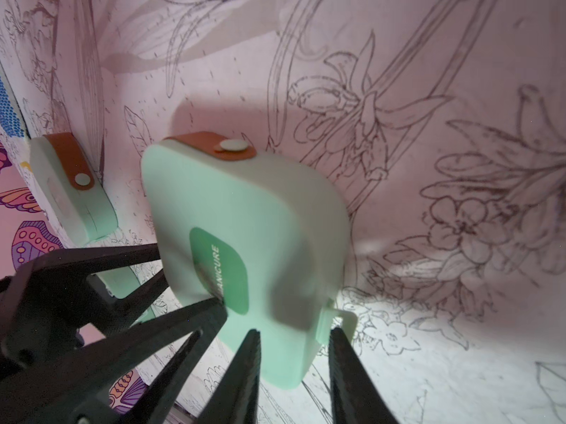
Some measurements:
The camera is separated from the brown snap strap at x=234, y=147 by 0.10 meters.
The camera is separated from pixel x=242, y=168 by 0.09 meters.
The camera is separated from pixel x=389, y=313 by 0.10 meters.
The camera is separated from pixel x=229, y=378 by 0.07 meters.
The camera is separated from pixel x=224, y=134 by 0.12 meters.
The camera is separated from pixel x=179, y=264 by 0.15 meters.
